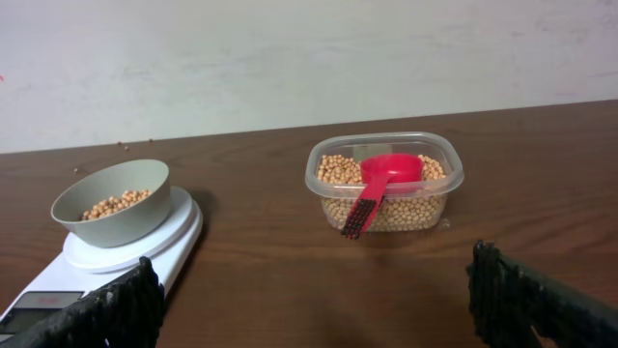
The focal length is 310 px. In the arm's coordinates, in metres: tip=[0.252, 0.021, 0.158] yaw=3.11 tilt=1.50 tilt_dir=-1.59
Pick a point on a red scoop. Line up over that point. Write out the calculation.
Red scoop: pixel (393, 167)
Spot straight below the gripper: below the picture
Offset right in the picture ≈ 0.082 m
Offset up in the picture ≈ 0.235 m
Picture right, in the arm's axes = (cos(yaw), sin(yaw)) = (cos(3.11), sin(3.11)) = (-1.000, 0.032)
Picture up, in the arm's axes = (-sin(yaw), cos(yaw)) = (-0.032, -1.000)
Move = offset right · picture right + offset up · picture up = 0.082 · (-1.000, 0.032) + 0.235 · (-0.032, -1.000) = (-0.090, -0.232) m
New position = tip + move = (0.252, 0.021) + (-0.090, -0.232) = (0.162, -0.211) m
Distance to move = √((-0.090)² + (-0.232)²) = 0.249 m
Lined up already (within 0.02 m)? 0.249 ≥ 0.02, so no
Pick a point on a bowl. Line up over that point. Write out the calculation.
Bowl: pixel (110, 231)
Spot straight below the gripper: below the picture
Offset right in the picture ≈ -0.204 m
Offset up in the picture ≈ 0.170 m
Picture right, in the arm's axes = (cos(yaw), sin(yaw)) = (cos(3.11), sin(3.11)) = (-1.000, 0.032)
Picture up, in the arm's axes = (-sin(yaw), cos(yaw)) = (-0.032, -1.000)
Move = offset right · picture right + offset up · picture up = -0.204 · (-1.000, 0.032) + 0.170 · (-0.032, -1.000) = (0.199, -0.177) m
New position = tip + move = (0.252, 0.021) + (0.199, -0.177) = (0.451, -0.156) m
Distance to move = √(0.199² + (-0.177)²) = 0.266 m
Lined up already (within 0.02 m)? 0.266 ≥ 0.02, so no
